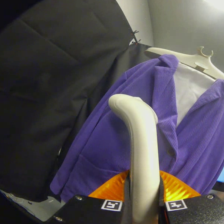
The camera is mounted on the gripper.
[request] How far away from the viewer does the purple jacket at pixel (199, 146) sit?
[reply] Approximately 7.3 inches.
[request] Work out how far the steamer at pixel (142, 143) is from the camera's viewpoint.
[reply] Approximately 4.5 inches.
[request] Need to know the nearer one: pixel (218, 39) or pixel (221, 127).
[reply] Pixel (221, 127).
